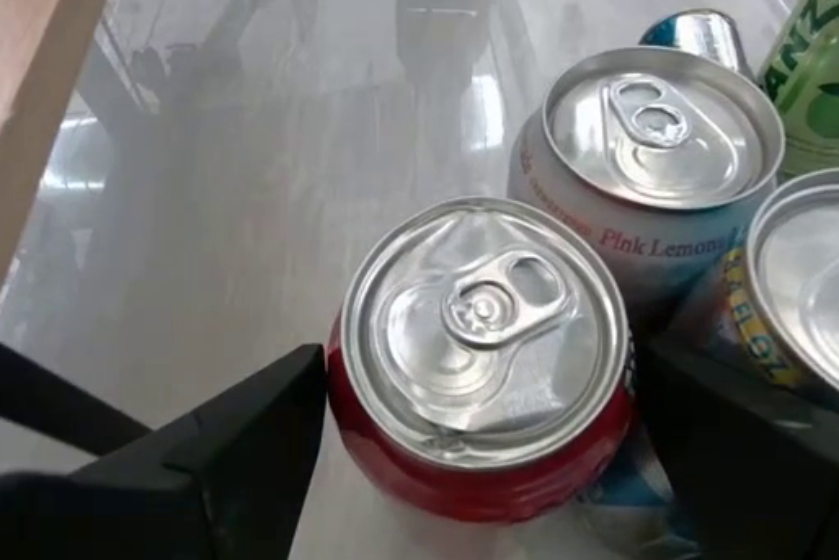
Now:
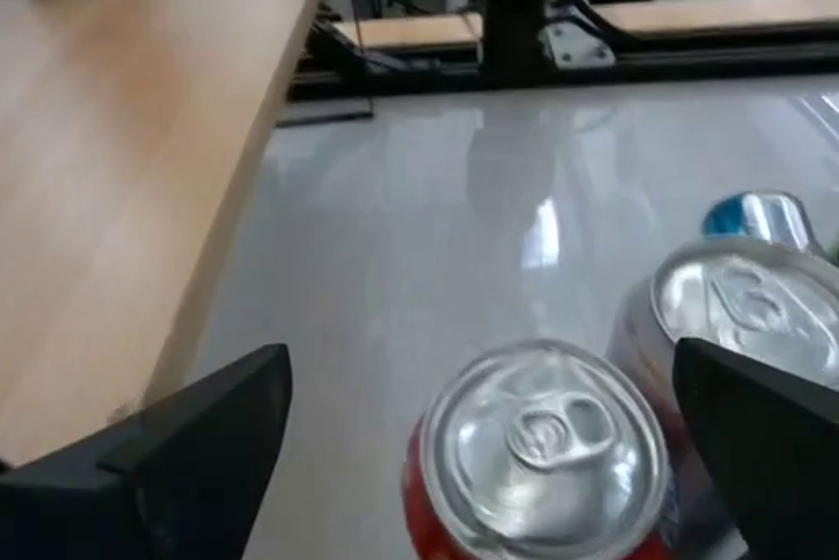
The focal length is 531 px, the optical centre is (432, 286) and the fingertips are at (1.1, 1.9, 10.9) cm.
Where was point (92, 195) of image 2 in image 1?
out of view
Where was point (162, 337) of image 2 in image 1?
out of view
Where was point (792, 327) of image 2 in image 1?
[691, 138]
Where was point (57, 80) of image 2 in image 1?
out of view
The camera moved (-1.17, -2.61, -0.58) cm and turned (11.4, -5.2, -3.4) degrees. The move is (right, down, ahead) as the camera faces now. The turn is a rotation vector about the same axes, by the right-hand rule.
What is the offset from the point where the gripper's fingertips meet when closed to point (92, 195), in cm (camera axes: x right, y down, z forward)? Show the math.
In image 1: out of view, so can't triangulate
Estimated depth: about 15.8 cm
Right of the camera = (x - centre x) * depth / focal length = (92 - 432) * 15.8 / 531 = -10.1 cm
Down from the camera = (y - centre y) * depth / focal length = (195 - 286) * 15.8 / 531 = -2.7 cm
Offset = (right, down, depth) - fingertips = (-10.1, -2.7, 15.8) - (1.1, 1.9, 10.9) = (-11.2, -4.6, 4.9) cm
Between the fingers? no
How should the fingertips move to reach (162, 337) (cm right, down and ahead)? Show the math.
In image 1: out of view, so can't triangulate
Estimated depth: about 11.7 cm
Right of the camera = (x - centre x) * depth / focal length = (162 - 432) * 11.7 / 531 = -5.9 cm
Down from the camera = (y - centre y) * depth / focal length = (337 - 286) * 11.7 / 531 = 1.1 cm
Offset = (right, down, depth) - fingertips = (-5.9, 1.1, 11.7) - (1.1, 1.9, 10.9) = (-7.0, -0.8, 0.8) cm
Between the fingers? no
